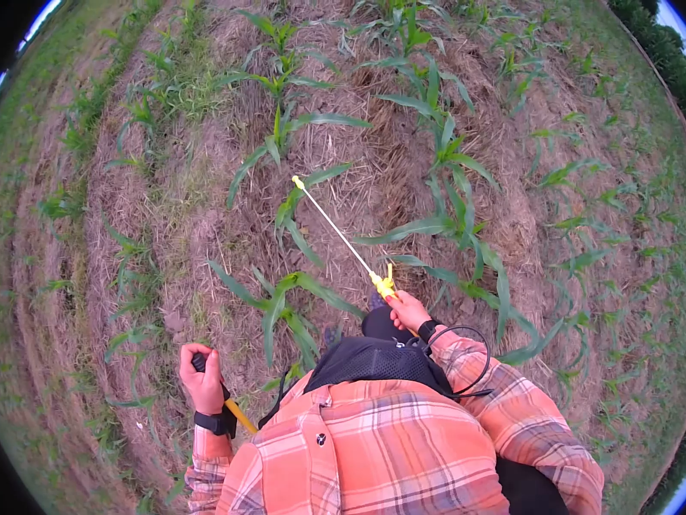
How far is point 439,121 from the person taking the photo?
82.6 cm

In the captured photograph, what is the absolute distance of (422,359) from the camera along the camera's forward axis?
0.355m

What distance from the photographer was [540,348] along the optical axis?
2.616 feet

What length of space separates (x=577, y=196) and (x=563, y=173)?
2.075 ft

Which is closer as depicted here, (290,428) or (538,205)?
(290,428)

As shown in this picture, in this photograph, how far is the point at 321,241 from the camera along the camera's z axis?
1.213m

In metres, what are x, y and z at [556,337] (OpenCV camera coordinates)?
(1.357, 0.509, 1.214)

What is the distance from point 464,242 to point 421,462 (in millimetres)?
782

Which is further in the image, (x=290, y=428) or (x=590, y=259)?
(x=590, y=259)

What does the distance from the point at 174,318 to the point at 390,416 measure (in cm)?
118.7

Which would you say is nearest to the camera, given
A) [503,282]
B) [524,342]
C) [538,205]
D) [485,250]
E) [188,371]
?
[188,371]

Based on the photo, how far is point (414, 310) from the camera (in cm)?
51.6

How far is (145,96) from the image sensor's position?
827 millimetres

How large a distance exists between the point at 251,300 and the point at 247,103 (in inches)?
39.70

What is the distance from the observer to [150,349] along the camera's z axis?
3.412 feet

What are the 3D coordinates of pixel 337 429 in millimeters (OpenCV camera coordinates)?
(-7, 161, 210)

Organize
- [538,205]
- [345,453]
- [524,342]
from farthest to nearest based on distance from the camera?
[538,205], [524,342], [345,453]

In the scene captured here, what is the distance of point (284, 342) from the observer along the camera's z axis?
3.643 ft

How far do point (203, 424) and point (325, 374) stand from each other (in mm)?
213

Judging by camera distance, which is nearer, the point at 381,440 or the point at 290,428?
the point at 381,440

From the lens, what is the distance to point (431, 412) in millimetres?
214

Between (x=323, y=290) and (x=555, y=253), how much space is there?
4.727ft

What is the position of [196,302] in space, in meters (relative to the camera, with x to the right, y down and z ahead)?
(-0.648, 0.192, 1.020)
